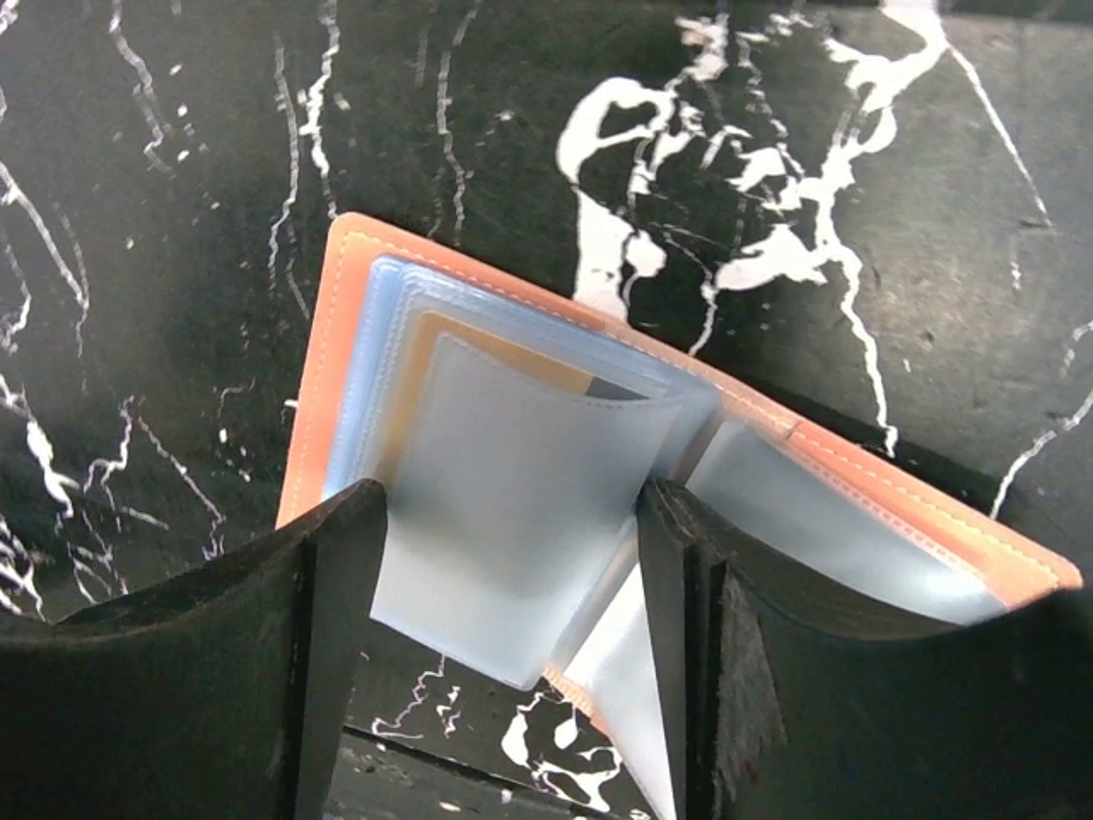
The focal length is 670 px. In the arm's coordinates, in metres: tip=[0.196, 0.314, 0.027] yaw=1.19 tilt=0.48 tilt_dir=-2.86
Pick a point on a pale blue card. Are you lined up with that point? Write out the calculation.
Pale blue card: pixel (513, 513)
Spot straight below the gripper: (511, 491)
Offset right in the image ≈ 0.000 m
Offset up in the image ≈ -0.005 m
Image right, in the arm's axes = (cos(yaw), sin(yaw)) = (cos(1.19), sin(1.19)) = (0.372, 0.928)
Image up, in the arm's axes = (-sin(yaw), cos(yaw)) = (-0.928, 0.372)
Move = offset right × image right + offset up × image up = 0.000 × (0.372, 0.928) + (-0.005) × (-0.928, 0.372) = (0.005, -0.002) m
Goal = tip + move = (0.196, 0.314) + (0.005, -0.002) = (0.201, 0.312) m
Length of the move = √(0.005² + (-0.002)²) = 0.005 m
Lined up (within 0.02 m)? 0.005 < 0.02, so yes
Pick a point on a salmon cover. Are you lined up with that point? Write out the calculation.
Salmon cover: pixel (313, 366)
Spot straight below the gripper: (511, 491)
Offset right in the image ≈ -0.053 m
Offset up in the image ≈ 0.020 m
Image right, in the arm's axes = (cos(yaw), sin(yaw)) = (cos(1.19), sin(1.19)) = (0.372, 0.928)
Image up, in the arm's axes = (-sin(yaw), cos(yaw)) = (-0.928, 0.372)
Move = offset right × image right + offset up × image up = -0.053 × (0.372, 0.928) + 0.020 × (-0.928, 0.372) = (-0.038, -0.042) m
Goal = tip + move = (0.196, 0.314) + (-0.038, -0.042) = (0.158, 0.272) m
Length of the move = √((-0.038)² + (-0.042)²) = 0.057 m
Lined up (within 0.02 m)? 0.057 ≥ 0.02, so no
